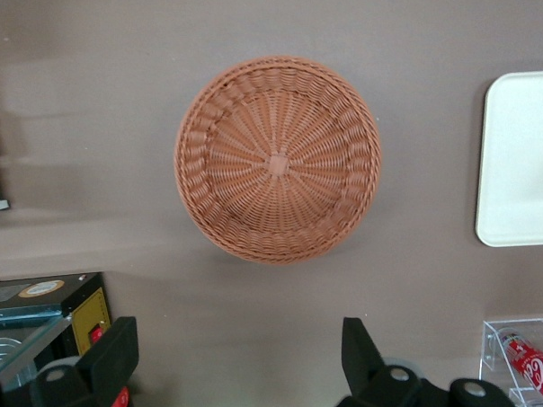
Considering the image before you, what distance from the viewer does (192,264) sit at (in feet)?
1.909

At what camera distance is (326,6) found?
0.505 metres

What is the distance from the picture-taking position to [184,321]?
60.2 cm

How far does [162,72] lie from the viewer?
523 millimetres

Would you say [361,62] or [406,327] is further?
[406,327]

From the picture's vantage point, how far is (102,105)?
53.3 cm

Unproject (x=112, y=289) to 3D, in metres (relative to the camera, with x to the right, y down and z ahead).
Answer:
(-0.272, 0.148, 0.590)

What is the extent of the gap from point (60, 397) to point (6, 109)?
23.48 inches

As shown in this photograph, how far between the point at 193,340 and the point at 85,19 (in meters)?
0.539

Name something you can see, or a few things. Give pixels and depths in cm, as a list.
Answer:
- basket (278, 160): 53.8 cm

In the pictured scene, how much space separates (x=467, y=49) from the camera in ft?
1.693

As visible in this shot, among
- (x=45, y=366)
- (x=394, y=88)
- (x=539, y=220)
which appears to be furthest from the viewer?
(x=539, y=220)

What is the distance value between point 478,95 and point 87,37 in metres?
0.590

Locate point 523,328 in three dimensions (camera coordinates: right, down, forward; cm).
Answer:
(43.6, 21.6, 59.8)

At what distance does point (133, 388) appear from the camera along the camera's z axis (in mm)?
627

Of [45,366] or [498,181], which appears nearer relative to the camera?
[45,366]

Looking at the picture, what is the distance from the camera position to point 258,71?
0.480 meters

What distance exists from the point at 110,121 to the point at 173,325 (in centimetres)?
35.6
